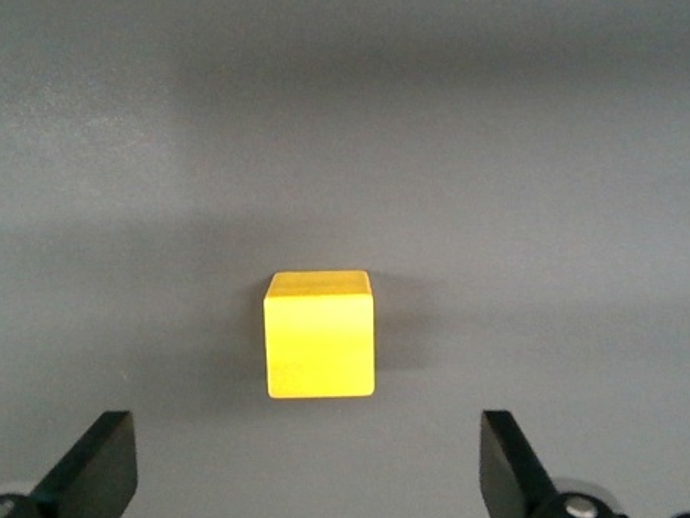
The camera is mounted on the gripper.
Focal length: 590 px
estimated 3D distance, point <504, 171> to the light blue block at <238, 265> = Not found
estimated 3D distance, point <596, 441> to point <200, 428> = 8.9in
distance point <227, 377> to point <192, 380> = 0.8in
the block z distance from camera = 10.7in
